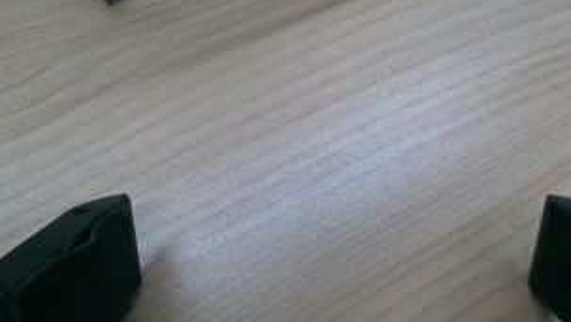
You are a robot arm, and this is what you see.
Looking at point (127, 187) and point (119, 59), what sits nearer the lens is point (127, 187).
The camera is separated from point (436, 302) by 9.4cm.
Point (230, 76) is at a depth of 12.9cm.
